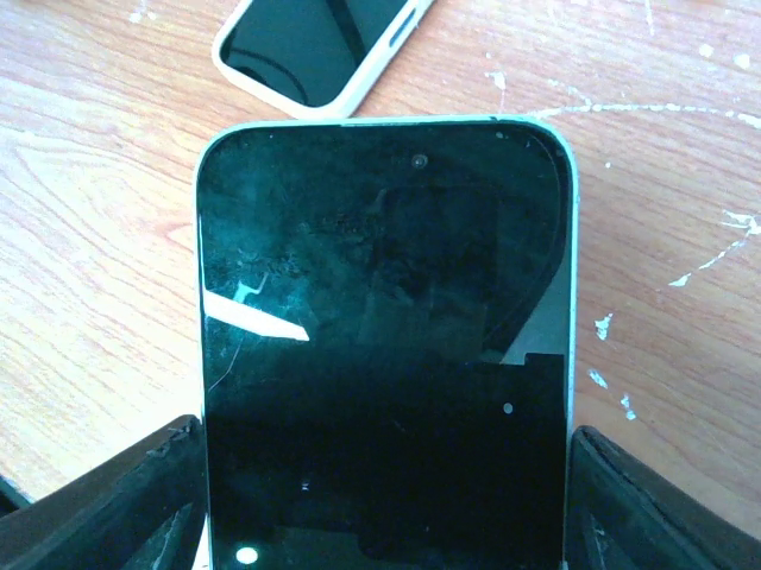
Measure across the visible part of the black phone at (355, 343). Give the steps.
Actual size ≈ 7.1 cm
Endpoints: (202, 343), (573, 343)
Size in the image = 573 - 202 = 371 px
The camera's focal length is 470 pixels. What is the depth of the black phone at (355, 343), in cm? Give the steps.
Distance from the camera = focal length * actual size / size in the image = 470 * 7.1 / 371 = 9.0 cm
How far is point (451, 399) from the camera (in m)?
0.087
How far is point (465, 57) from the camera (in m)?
0.191
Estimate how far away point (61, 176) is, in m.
0.226
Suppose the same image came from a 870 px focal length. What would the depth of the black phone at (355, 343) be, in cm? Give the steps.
Distance from the camera = focal length * actual size / size in the image = 870 * 7.1 / 371 = 16.6 cm
